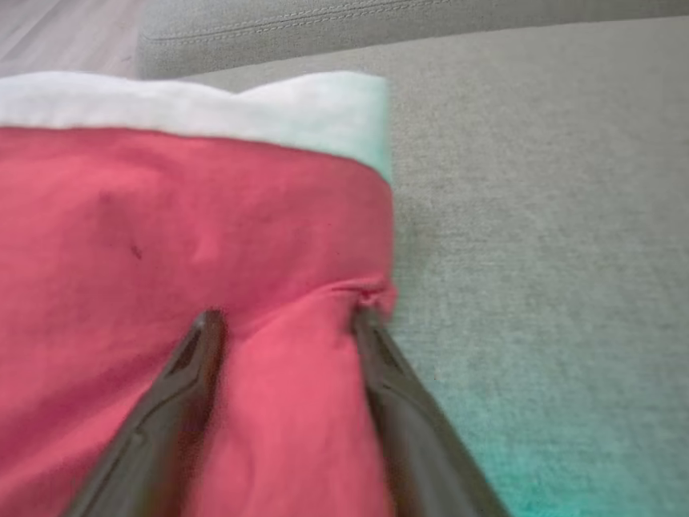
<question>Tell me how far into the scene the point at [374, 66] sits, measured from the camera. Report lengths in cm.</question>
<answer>20.8 cm</answer>
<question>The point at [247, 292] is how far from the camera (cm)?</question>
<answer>9.8 cm</answer>
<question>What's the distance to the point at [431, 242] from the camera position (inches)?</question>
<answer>4.9 in</answer>
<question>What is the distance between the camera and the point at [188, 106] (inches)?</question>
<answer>4.2 in</answer>
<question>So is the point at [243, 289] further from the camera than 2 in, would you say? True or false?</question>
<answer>True</answer>
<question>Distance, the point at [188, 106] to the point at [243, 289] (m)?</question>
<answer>0.053 m</answer>
